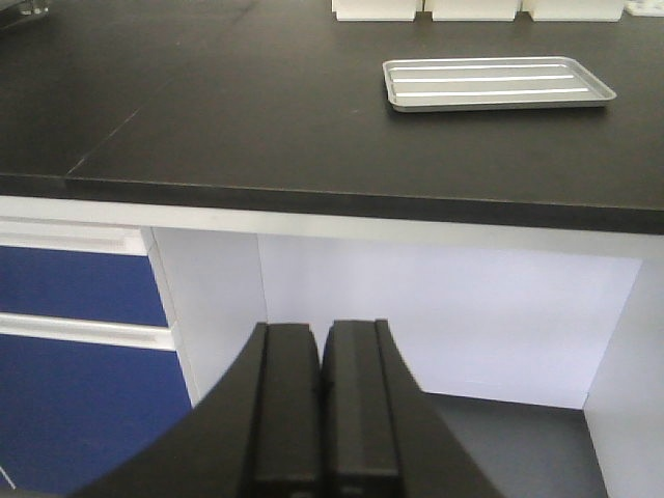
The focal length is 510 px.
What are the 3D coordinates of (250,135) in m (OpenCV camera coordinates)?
(-0.072, -0.095, 0.518)

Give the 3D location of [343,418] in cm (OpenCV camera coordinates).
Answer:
(0.4, 3.1, 8.5)

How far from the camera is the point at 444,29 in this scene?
2.641ft

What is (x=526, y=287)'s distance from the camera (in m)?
0.93

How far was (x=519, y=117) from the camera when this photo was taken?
0.53 m

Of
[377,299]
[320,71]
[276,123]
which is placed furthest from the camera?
[377,299]

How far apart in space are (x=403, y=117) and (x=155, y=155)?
25.4 cm

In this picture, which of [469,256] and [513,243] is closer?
[513,243]

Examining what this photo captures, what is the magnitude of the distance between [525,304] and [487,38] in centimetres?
48.2

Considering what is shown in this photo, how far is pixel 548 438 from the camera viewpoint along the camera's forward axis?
1044 millimetres

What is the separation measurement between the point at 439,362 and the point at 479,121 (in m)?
0.68

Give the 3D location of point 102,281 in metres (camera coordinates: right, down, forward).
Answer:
(-0.250, 0.060, 0.585)

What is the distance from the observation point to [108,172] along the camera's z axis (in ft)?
1.53

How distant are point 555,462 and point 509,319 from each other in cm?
29.7

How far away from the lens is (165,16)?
3.152 ft

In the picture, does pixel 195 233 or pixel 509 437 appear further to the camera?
pixel 509 437

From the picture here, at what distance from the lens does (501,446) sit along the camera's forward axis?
103.3cm

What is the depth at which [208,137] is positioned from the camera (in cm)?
51.7

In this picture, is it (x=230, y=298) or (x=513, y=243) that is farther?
(x=230, y=298)

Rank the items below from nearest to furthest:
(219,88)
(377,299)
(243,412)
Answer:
(243,412)
(219,88)
(377,299)

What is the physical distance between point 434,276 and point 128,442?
57.6cm

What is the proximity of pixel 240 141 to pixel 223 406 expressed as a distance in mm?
444

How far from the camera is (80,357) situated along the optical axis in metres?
0.67
